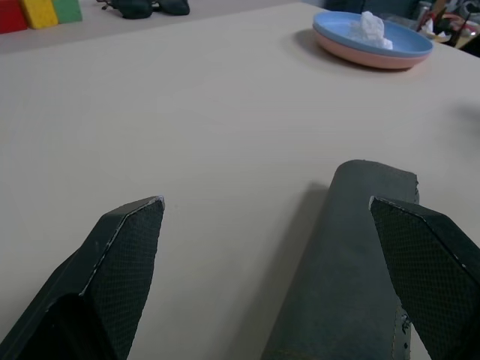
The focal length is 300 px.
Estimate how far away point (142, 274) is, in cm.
7.9
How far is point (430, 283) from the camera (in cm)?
6.9
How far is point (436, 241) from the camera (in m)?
0.068
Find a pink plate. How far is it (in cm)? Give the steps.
Position in the image: (373, 60)
Endpoints: (318, 43), (416, 64)
Apparent size = √((416 - 318)² + (64 - 43)²) = 100 px
True size ≈ 14.4 cm
Distance = focal length × true size / apparent size = 300 × 14.4 / 100 = 43.2 cm
